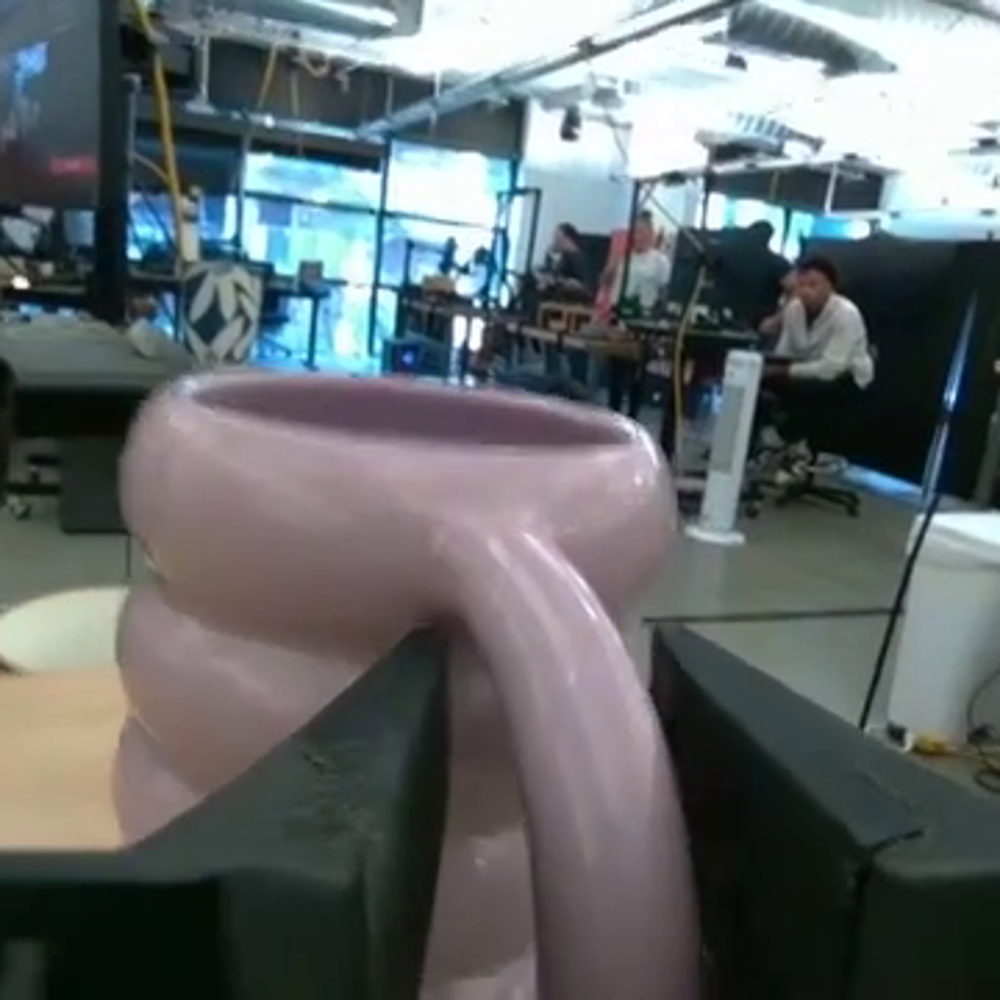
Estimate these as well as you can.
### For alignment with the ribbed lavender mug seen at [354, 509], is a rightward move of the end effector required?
no

